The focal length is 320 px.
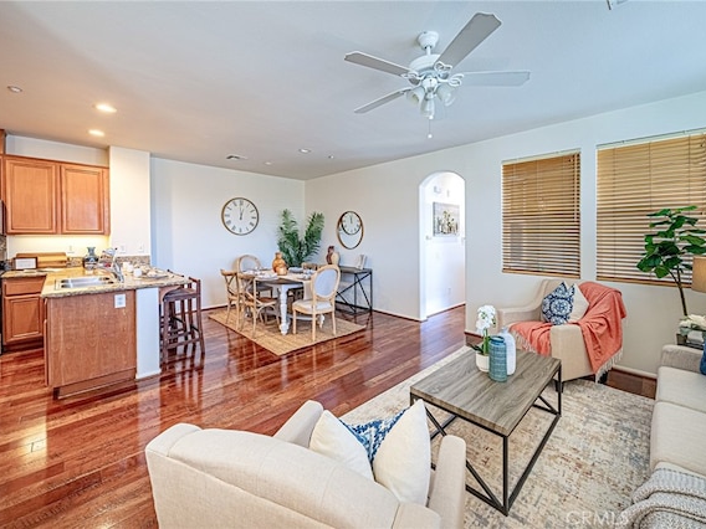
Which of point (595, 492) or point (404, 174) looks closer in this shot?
point (595, 492)

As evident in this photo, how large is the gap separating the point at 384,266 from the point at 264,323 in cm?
226

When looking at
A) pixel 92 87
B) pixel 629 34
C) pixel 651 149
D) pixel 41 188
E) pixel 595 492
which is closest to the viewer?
pixel 595 492

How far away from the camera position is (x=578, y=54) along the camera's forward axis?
2.26 metres

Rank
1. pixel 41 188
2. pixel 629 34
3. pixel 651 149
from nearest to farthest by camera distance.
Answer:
1. pixel 629 34
2. pixel 651 149
3. pixel 41 188

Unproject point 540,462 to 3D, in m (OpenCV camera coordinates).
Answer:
(1.13, 1.20, 1.98)

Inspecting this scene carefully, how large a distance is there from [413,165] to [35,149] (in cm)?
517

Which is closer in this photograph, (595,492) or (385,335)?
(595,492)

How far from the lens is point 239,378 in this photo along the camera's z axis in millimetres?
3069

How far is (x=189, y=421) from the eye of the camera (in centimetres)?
237

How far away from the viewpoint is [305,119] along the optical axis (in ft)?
11.3

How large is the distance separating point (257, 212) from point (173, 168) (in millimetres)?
1674

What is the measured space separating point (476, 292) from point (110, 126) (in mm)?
4901

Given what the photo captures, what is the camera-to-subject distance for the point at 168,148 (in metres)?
4.47

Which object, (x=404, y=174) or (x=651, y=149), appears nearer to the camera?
(x=651, y=149)

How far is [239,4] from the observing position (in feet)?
5.69

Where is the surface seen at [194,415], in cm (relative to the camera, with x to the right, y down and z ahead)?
(-122, 116, 243)

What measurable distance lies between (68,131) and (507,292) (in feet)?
18.6

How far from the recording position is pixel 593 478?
6.04ft

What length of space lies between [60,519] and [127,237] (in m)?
3.82

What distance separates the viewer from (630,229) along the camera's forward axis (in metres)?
3.32

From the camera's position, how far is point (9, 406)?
250cm

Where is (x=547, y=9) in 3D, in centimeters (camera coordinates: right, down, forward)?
(108, -142, 182)
